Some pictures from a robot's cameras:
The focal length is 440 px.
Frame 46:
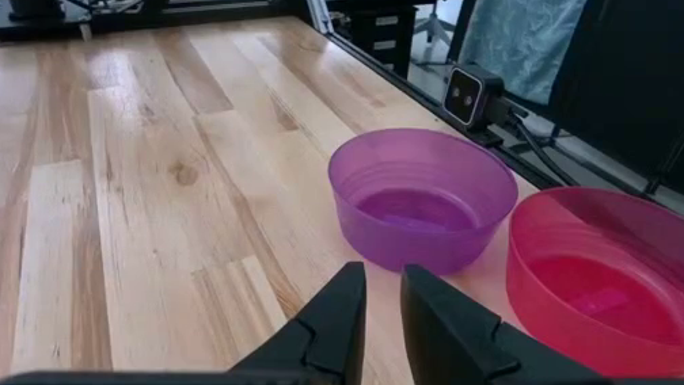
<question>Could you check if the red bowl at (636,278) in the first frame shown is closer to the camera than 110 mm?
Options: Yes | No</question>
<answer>No</answer>
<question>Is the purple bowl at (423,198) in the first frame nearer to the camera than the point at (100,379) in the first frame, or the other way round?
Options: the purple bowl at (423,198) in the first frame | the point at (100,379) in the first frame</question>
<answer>the point at (100,379) in the first frame</answer>
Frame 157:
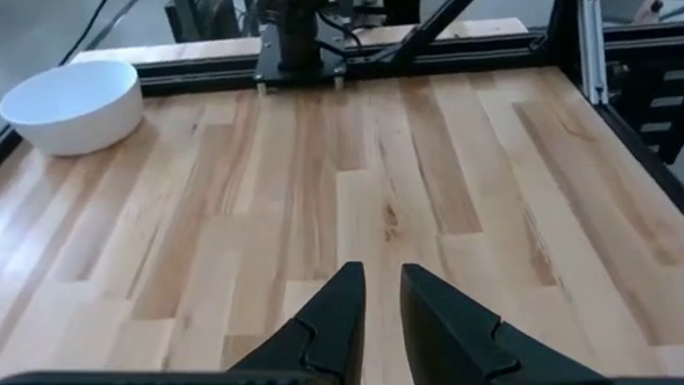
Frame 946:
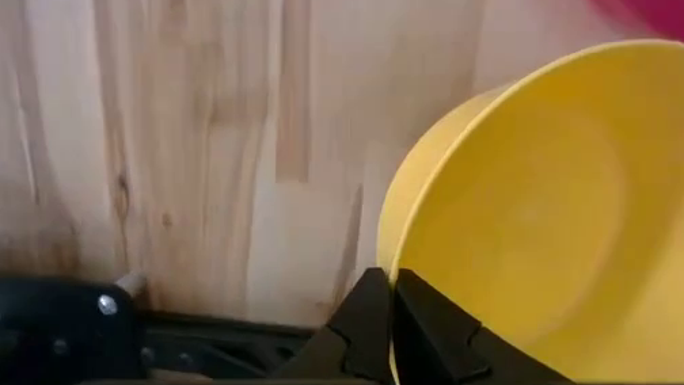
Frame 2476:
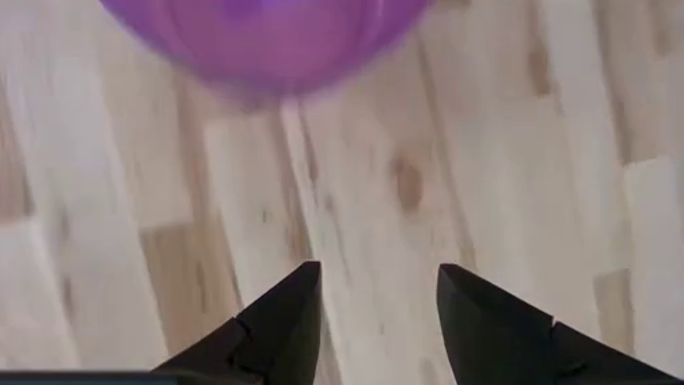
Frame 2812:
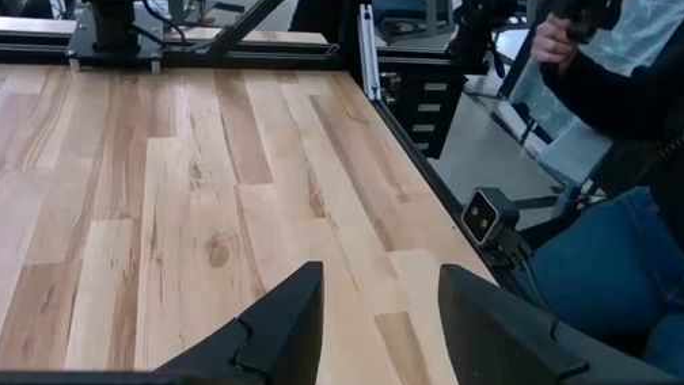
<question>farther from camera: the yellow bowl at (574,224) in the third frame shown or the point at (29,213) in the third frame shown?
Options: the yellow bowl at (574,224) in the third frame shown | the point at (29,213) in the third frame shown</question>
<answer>the point at (29,213) in the third frame shown</answer>
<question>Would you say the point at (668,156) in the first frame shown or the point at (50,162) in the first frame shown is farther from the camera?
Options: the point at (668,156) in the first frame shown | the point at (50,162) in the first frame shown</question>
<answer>the point at (668,156) in the first frame shown</answer>
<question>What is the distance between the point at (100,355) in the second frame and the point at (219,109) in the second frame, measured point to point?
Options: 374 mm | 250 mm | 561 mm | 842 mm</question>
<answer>374 mm</answer>
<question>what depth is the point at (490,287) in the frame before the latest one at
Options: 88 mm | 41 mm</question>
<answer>88 mm</answer>
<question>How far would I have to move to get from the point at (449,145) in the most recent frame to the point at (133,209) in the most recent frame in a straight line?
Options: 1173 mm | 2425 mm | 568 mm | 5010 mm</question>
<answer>2425 mm</answer>
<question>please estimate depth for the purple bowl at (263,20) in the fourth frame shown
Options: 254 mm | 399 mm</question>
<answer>254 mm</answer>
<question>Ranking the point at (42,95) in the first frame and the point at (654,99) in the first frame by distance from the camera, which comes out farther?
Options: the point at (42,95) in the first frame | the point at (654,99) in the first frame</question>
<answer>the point at (654,99) in the first frame</answer>
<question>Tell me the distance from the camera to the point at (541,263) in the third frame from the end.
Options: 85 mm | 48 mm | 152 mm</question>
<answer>152 mm</answer>
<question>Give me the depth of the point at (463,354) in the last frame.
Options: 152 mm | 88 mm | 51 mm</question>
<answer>88 mm</answer>
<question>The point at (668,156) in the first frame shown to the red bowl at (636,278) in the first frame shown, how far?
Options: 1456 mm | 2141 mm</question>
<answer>2141 mm</answer>
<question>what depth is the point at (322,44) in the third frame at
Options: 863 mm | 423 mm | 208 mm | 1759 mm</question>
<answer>208 mm</answer>
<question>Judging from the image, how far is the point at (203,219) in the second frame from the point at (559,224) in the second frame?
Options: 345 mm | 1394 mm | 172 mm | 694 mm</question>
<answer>345 mm</answer>
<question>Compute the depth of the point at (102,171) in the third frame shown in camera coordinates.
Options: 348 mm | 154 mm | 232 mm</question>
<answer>232 mm</answer>
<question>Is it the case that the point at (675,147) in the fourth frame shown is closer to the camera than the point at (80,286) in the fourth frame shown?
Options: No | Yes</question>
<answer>No</answer>
